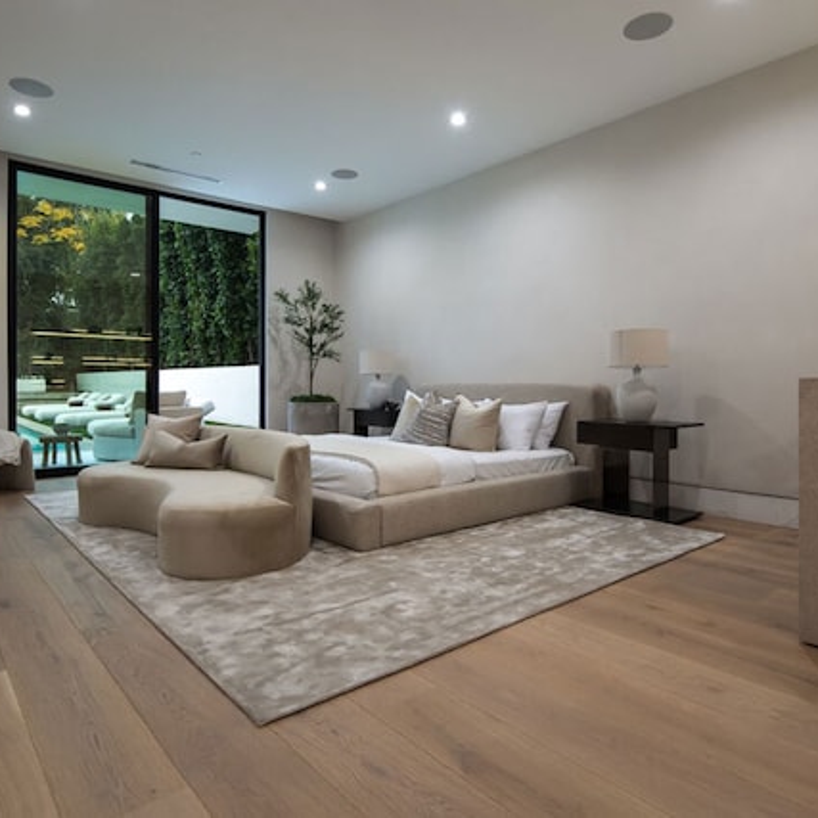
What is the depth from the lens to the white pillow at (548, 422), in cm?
471.5
